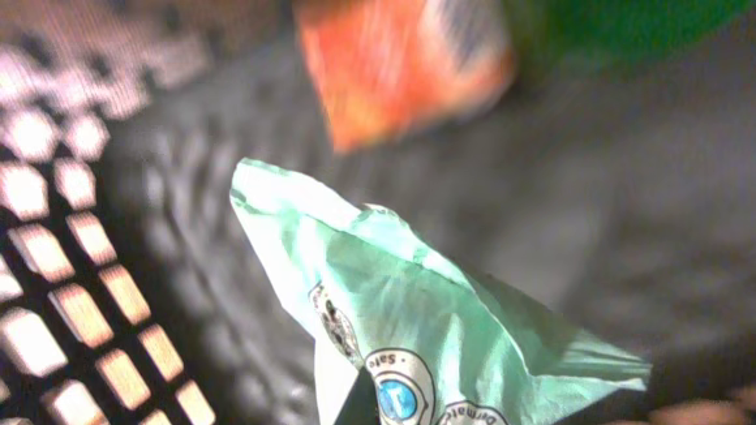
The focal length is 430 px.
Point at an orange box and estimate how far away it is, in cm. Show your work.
Location: (409, 58)
Edges: (311, 79), (503, 23)
Apparent size = √((503 − 311)² + (79 − 23)²) = 200 px
Real size ≈ 7.8 cm
Depth = focal length × real size ÷ apparent size = 430 × 7.8 ÷ 200 = 16.8 cm
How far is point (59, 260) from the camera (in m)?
0.191
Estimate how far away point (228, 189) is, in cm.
22.0
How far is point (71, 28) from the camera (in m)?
0.137
